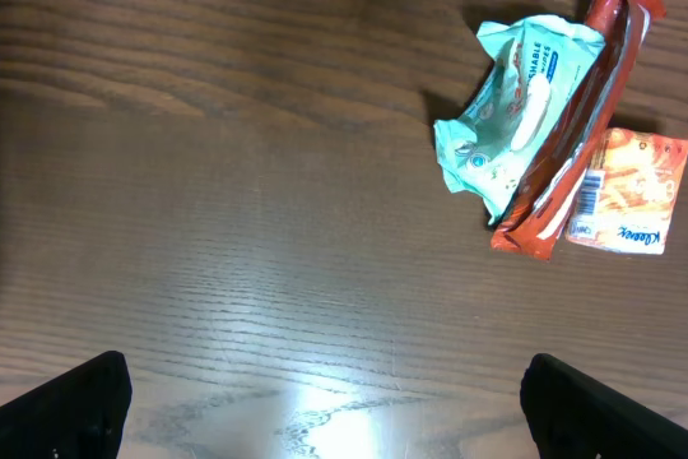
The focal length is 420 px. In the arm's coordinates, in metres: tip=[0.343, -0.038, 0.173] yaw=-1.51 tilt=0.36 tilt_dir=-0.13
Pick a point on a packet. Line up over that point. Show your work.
Packet: at (630, 186)
Where the gripper would land: (302, 252)
Gap right in the picture ≈ 0.199 m
Gap up in the picture ≈ 0.045 m
Picture right, in the arm's axes = (cos(yaw), sin(yaw)) = (cos(-1.51), sin(-1.51)) = (0.061, -0.998)
Picture up, in the arm's axes = (-sin(yaw), cos(yaw)) = (0.998, 0.061)
Move = gap right × picture right + gap up × picture up = 0.199 × (0.061, -0.998) + 0.045 × (0.998, 0.061) = (0.057, -0.196) m
Goal = tip + move = (0.343, -0.038) + (0.057, -0.196) = (0.400, -0.234) m
Length of the move = √(0.057² + (-0.196)²) = 0.204 m
Lined up before the move (within 0.02 m)? 0.204 ≥ 0.02, so no
